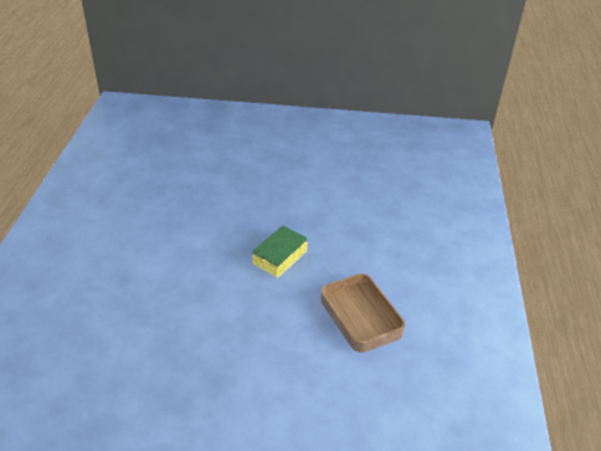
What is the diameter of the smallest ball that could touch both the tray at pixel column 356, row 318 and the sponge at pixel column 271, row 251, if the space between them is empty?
~3.3 in.
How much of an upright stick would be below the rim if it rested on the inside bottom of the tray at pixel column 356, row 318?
~0.8 in.
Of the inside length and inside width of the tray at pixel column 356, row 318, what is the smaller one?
~3.3 in.
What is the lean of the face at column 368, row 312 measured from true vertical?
~90°.
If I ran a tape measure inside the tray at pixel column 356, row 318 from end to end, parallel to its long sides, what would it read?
~4.9 in.
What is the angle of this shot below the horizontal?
~42°.
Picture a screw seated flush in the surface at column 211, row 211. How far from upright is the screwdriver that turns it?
~0°.
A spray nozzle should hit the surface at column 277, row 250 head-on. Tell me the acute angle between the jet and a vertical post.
~0°.
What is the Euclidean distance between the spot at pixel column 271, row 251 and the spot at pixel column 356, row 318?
~7.4 in.
